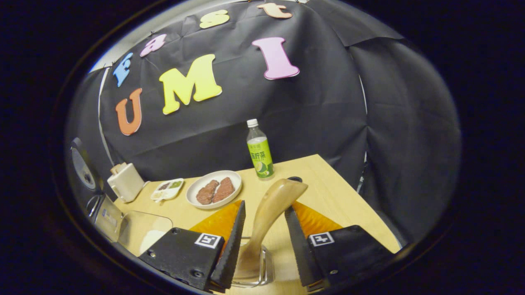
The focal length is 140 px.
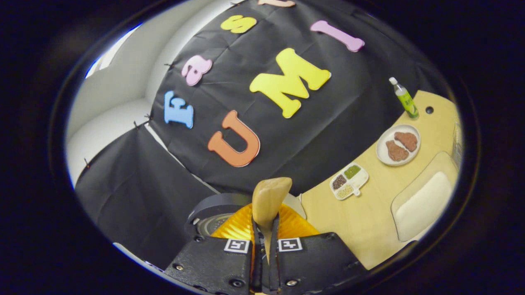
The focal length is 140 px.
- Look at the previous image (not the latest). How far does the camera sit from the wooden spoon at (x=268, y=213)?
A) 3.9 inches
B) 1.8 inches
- A
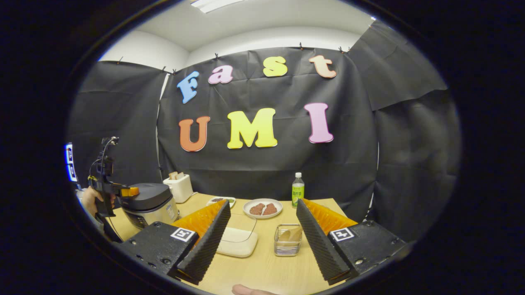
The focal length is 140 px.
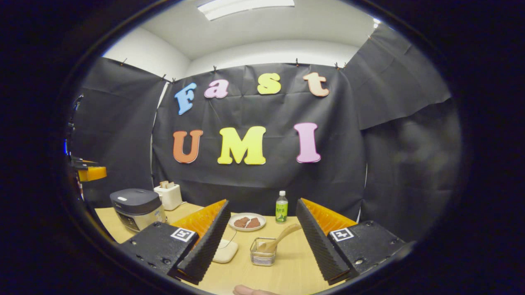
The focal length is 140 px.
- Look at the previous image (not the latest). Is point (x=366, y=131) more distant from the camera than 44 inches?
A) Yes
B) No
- B
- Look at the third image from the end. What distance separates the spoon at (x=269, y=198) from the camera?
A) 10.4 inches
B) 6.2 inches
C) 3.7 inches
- C
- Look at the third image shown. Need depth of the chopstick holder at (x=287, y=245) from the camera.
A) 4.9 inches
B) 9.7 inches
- B
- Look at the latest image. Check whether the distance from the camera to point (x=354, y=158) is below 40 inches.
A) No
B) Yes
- B
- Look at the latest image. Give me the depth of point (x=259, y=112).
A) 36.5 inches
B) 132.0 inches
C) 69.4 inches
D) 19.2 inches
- A
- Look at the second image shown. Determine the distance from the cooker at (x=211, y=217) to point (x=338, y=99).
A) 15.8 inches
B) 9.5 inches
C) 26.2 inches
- C
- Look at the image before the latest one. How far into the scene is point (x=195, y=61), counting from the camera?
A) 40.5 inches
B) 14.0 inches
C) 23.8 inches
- A
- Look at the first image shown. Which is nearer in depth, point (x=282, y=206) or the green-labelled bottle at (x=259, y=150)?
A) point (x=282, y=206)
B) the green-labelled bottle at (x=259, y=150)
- A
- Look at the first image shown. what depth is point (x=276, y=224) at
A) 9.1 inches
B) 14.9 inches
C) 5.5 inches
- A
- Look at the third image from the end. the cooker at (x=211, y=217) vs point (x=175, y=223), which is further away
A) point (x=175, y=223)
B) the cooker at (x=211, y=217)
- A
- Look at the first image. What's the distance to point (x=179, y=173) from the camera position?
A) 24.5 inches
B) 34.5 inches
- A
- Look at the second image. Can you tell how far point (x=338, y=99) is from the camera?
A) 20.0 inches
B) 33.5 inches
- A
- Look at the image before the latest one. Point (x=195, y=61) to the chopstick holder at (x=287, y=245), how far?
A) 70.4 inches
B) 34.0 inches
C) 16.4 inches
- A
